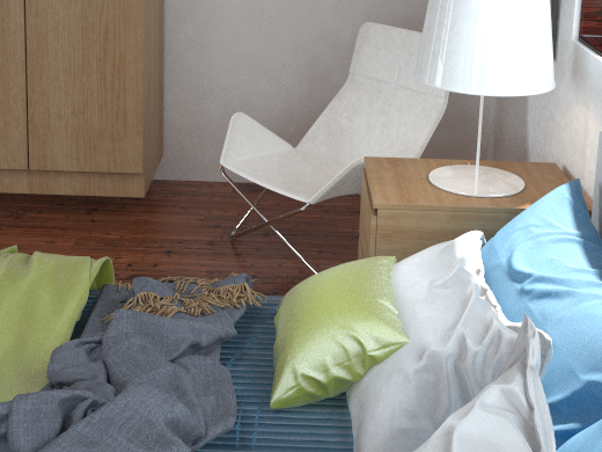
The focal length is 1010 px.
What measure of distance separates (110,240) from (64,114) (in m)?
0.51

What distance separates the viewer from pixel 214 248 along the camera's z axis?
3.81 m

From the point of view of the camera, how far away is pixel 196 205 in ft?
13.9

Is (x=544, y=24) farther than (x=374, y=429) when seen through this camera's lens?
Yes

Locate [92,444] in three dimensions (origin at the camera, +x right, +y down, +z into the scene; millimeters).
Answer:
(-354, 362, 1788)

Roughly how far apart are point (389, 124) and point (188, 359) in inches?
70.5

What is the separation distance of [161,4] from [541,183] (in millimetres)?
1876

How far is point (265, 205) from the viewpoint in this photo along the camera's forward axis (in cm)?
425

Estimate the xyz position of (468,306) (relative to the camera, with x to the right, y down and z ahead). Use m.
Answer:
(0.35, 0.16, 2.16)

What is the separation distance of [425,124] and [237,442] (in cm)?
181

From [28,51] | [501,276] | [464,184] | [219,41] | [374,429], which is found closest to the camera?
[374,429]

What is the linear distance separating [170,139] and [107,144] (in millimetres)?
639

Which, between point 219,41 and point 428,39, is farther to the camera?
point 219,41

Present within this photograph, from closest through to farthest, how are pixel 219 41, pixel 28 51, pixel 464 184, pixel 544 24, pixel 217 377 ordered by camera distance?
1. pixel 217 377
2. pixel 544 24
3. pixel 464 184
4. pixel 28 51
5. pixel 219 41

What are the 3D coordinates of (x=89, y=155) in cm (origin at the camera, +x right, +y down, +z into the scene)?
(-81, -27, 385)

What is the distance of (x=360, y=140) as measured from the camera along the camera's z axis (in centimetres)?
387

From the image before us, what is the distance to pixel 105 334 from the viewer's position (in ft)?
7.32

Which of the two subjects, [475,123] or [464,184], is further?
[475,123]

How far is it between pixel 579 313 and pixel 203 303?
35.3 inches

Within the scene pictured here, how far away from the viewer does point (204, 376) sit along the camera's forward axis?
2203mm

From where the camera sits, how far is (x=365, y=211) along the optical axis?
10.0ft

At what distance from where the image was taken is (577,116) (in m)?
3.06

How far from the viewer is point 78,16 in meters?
3.65
